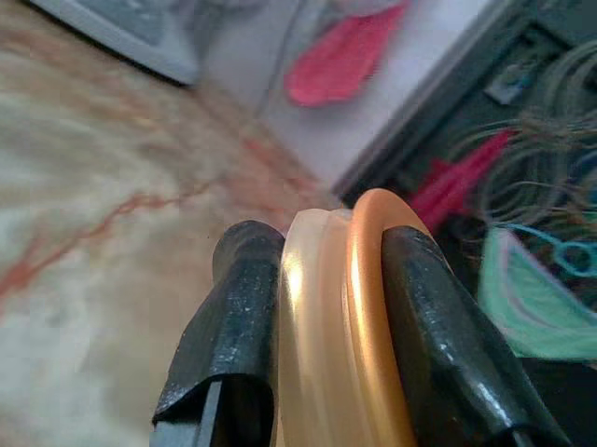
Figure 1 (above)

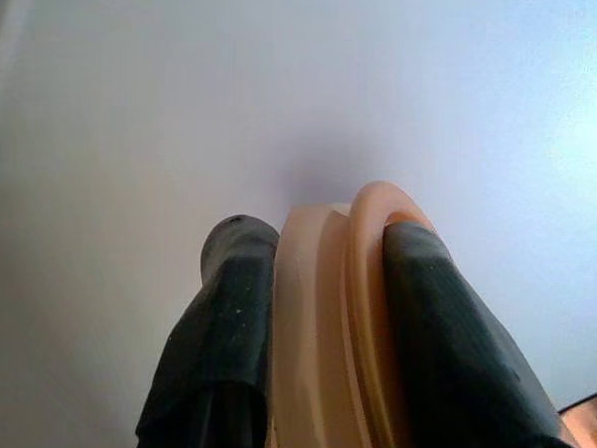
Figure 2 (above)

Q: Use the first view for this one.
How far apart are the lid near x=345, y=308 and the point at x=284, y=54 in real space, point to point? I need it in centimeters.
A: 82.9 cm
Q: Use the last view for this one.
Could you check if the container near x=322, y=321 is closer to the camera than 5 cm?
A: no
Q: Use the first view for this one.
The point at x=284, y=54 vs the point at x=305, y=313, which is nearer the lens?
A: the point at x=305, y=313
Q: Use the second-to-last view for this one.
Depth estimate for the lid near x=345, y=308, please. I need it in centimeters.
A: 7.6 cm
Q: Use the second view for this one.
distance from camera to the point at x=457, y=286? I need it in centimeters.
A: 6.3 cm
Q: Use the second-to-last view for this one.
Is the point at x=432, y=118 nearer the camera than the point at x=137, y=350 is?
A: no
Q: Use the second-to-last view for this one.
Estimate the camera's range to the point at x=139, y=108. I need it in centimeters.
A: 43.2 cm
